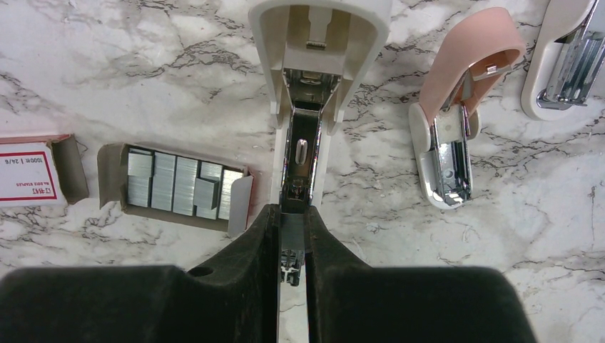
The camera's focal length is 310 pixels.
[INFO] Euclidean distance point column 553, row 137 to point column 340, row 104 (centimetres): 14.2
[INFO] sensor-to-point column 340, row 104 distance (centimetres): 11.6
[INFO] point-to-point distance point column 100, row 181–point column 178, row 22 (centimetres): 9.3
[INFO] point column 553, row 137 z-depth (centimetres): 17.5
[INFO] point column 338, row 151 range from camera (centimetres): 17.8
